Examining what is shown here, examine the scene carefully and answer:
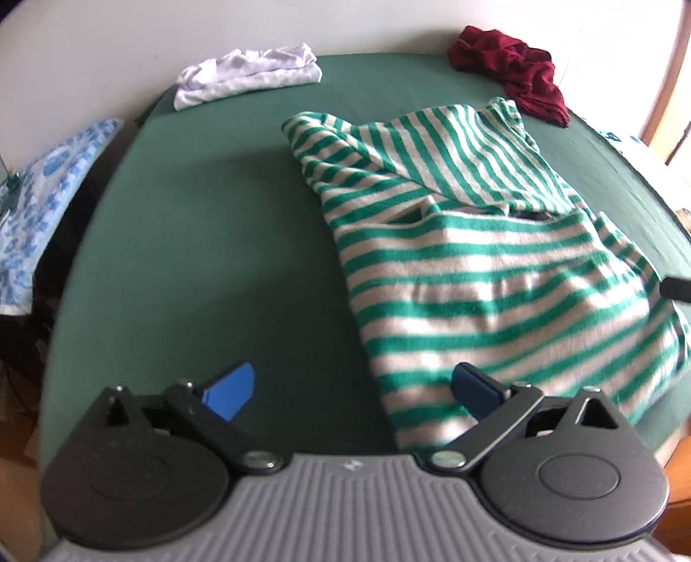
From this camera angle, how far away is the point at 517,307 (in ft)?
0.574

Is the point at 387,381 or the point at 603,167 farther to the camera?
the point at 603,167

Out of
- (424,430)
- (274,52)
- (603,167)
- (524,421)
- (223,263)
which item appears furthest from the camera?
(274,52)

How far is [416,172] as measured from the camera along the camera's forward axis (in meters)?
0.253

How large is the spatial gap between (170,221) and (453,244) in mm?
242

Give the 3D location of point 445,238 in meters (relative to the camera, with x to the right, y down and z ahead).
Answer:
(0.052, -0.031, 0.184)

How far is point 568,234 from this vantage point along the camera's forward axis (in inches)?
7.95

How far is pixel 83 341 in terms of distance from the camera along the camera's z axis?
181mm

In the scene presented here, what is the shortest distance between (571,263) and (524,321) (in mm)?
63

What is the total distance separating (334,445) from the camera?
0.519ft

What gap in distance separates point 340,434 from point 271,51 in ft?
1.993

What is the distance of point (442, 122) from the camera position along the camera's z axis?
0.947 feet

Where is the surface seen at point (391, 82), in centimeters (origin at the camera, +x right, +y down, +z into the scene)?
(5.7, -34.7, 45.7)

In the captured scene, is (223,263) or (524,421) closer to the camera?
(524,421)

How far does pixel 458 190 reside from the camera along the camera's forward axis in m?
0.237

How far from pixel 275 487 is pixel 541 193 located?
0.292 metres

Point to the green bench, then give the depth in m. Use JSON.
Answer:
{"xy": [207, 242], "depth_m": 0.240}

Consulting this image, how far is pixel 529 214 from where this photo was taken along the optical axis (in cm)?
22.8
